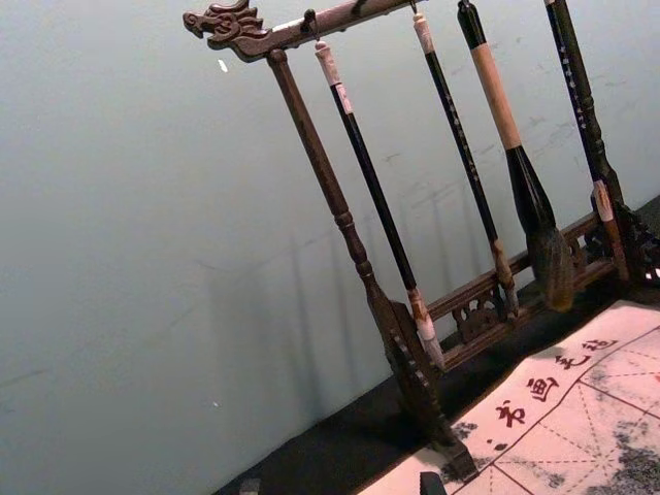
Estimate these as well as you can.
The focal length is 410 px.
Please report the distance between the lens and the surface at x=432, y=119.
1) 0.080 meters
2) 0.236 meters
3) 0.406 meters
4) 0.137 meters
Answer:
3)
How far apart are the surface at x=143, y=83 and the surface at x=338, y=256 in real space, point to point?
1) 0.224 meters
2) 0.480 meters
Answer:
1)
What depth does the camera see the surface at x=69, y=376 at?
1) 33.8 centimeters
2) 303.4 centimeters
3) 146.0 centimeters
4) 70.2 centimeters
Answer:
1)
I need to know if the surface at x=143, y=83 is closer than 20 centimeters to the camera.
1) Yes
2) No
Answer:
2)
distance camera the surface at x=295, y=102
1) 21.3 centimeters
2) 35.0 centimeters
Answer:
1)
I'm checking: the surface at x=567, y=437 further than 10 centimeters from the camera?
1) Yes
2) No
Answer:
1)
